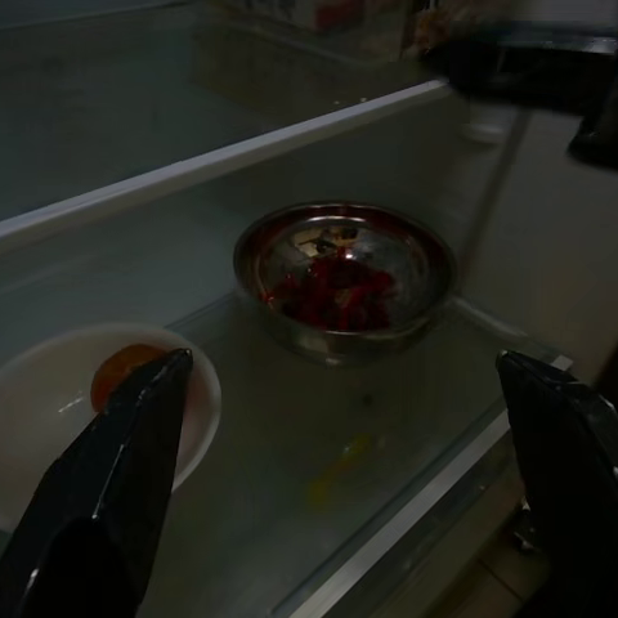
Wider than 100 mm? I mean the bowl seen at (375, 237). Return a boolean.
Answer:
True
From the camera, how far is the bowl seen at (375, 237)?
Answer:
Measured from the camera, the bowl seen at (375, 237) is 474 mm away.
